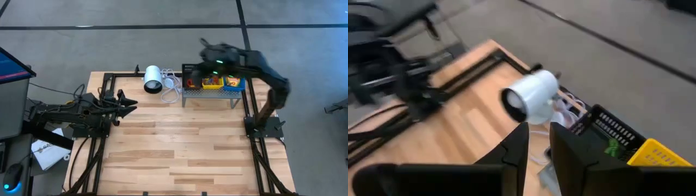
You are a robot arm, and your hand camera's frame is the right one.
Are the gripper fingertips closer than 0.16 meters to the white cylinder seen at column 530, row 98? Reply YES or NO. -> NO.
